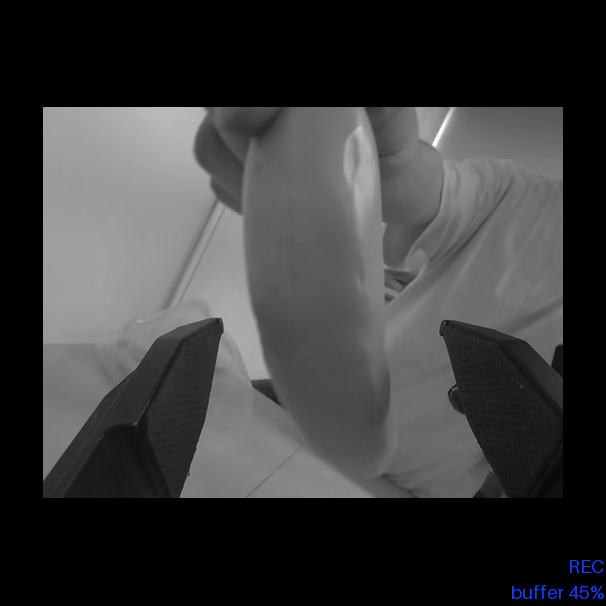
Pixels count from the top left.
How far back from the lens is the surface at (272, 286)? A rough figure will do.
About 76 mm.
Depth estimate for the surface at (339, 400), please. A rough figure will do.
About 84 mm.
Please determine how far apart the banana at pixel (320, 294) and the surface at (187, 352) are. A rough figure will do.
About 34 mm.
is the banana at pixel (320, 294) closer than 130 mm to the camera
Yes.
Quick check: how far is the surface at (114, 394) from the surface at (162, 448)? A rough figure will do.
About 14 mm.
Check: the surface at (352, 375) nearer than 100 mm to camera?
Yes.
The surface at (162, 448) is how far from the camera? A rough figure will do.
About 63 mm.
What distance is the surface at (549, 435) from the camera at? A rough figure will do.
About 60 mm.
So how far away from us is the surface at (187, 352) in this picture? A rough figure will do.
About 75 mm.
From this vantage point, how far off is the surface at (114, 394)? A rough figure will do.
About 63 mm.
